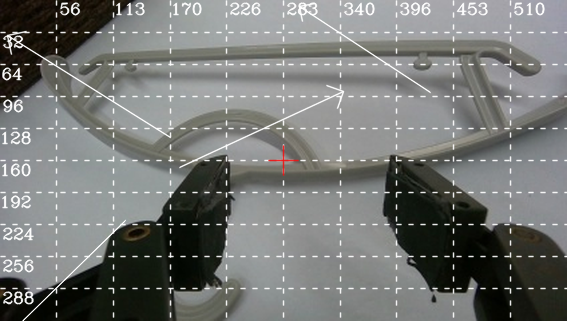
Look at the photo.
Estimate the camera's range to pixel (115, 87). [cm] 26.5 cm.
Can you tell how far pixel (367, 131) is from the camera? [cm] 18.8 cm.
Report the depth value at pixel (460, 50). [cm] 20.0 cm.
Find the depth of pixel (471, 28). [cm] 21.0 cm.
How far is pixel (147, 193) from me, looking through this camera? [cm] 20.2 cm.
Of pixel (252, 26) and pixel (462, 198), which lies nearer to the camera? Pixel (462, 198).
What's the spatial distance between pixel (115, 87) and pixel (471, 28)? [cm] 29.7 cm.
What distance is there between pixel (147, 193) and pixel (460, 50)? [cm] 23.9 cm.
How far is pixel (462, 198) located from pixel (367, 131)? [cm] 11.9 cm.
